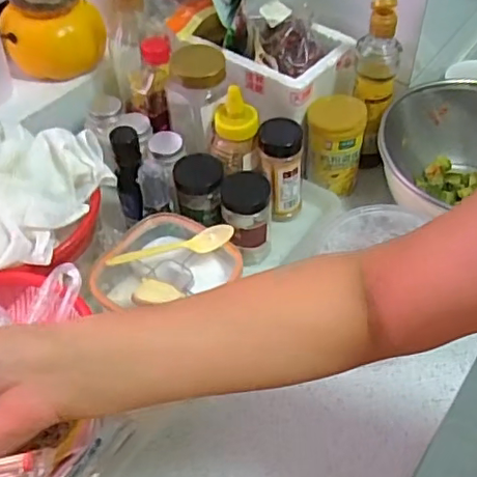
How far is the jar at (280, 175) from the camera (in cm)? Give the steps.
Opposite edges: (280, 117), (280, 221)
True size parallel to the image plane ≈ 13.4 cm
Apparent size = 221 - 117 = 104 px
Focal length ≈ 600 px
Depth = focal length * true size / apparent size = 600 * 13.4 / 104 = 77.3 cm
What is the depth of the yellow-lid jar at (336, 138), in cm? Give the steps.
Opposite edges: (342, 94), (326, 188)
True size parallel to the image plane ≈ 13.1 cm
Apparent size = sqrt((342 - 326)^2 + (188 - 94)^2) = 95 px
Depth = focal length * true size / apparent size = 600 * 13.1 / 95 = 82.7 cm
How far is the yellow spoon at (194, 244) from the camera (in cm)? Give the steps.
Opposite edges: (109, 266), (234, 228)
True size parallel to the image plane ≈ 14.0 cm
Apparent size = sqrt((234 - 109)^2 + (266 - 228)^2) = 131 px
Depth = focal length * true size / apparent size = 600 * 14.0 / 131 = 64.1 cm
